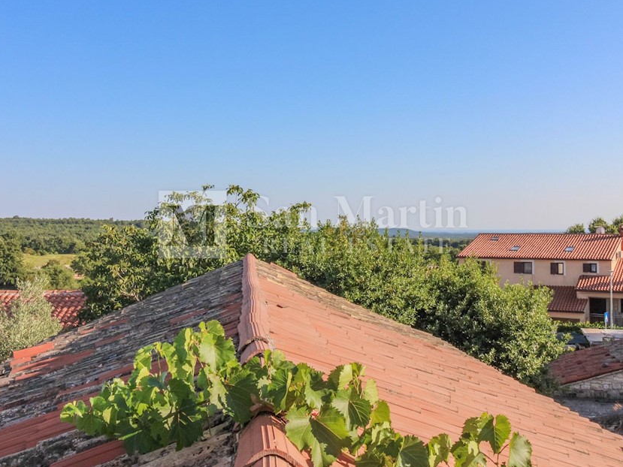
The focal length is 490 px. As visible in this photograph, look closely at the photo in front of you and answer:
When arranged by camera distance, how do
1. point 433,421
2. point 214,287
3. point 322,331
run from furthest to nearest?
point 214,287, point 322,331, point 433,421

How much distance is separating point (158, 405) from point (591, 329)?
3426 centimetres

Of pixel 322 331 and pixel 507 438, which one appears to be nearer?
pixel 507 438

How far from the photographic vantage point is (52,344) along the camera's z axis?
7080 mm

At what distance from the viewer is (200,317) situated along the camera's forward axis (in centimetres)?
494

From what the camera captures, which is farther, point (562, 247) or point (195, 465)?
point (562, 247)

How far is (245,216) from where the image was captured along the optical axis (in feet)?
49.9

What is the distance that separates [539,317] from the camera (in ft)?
40.9

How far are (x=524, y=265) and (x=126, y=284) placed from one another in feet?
106

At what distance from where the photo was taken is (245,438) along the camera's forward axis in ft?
5.74

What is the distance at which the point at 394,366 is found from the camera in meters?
4.18

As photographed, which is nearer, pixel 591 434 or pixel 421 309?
pixel 591 434

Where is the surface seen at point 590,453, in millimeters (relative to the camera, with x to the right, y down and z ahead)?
(2110, 1665, 3772)

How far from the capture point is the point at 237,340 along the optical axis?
315 cm

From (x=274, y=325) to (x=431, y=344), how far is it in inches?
158

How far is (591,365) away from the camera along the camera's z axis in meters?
14.2

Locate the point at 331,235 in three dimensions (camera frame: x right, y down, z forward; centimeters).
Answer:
(56, 5, 1372)

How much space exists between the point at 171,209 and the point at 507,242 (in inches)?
1292

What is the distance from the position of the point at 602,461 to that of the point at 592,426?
1.50 m

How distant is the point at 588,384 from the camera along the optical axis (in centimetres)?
1352

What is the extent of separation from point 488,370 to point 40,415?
5.10m

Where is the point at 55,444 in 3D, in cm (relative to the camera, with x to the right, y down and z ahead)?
(-134, 111, 261)

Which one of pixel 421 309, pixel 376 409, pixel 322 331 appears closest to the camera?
pixel 376 409
